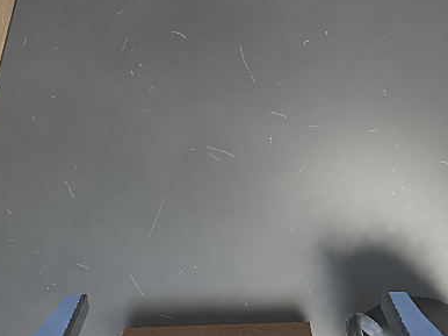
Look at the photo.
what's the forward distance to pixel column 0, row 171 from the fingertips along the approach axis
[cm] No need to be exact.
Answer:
About 14 centimeters.
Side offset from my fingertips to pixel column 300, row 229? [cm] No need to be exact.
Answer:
5 centimeters right.
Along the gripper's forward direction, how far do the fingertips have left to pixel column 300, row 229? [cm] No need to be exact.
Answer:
About 14 centimeters.
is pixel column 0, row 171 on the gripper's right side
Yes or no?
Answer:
No.
